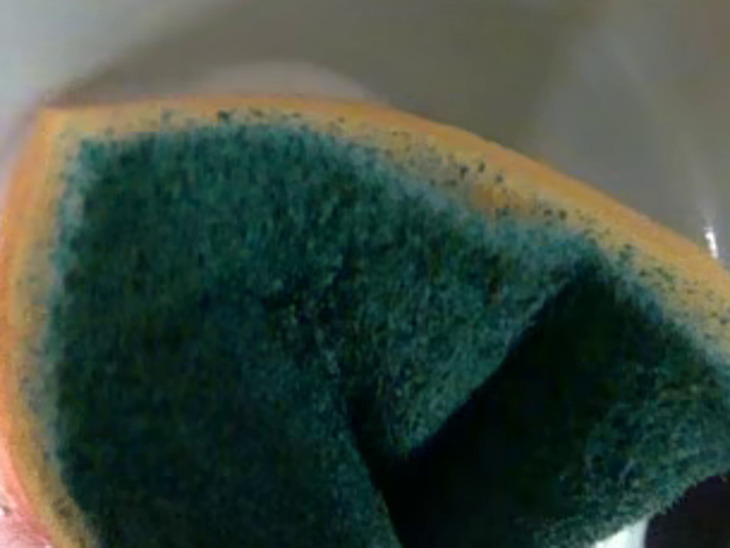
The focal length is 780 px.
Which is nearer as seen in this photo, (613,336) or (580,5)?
(613,336)

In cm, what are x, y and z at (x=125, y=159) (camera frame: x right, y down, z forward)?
(-2.4, -1.1, 7.7)

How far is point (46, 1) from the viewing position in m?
0.077

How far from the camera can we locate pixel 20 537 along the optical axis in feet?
0.285

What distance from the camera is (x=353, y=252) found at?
81mm

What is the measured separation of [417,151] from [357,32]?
1.9cm

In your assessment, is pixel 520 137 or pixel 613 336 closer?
pixel 613 336

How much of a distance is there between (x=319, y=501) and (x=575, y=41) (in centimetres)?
6.9

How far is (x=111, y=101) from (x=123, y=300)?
0.070 ft

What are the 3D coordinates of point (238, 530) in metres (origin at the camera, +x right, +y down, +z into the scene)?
(-0.013, 0.026, 0.077)

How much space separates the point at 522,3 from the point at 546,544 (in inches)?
2.55

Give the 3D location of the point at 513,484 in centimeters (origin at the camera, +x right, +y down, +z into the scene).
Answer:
(1.5, 2.2, 7.9)

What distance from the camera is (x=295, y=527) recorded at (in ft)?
0.251

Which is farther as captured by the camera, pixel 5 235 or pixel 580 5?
pixel 580 5

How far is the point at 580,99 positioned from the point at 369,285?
0.047 meters

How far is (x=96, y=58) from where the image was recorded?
0.266ft

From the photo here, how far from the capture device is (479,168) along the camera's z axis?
83 mm

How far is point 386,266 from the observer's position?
8.2 cm

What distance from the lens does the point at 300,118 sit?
0.080m

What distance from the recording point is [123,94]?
8.3 centimetres

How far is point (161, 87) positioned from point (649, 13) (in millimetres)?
65
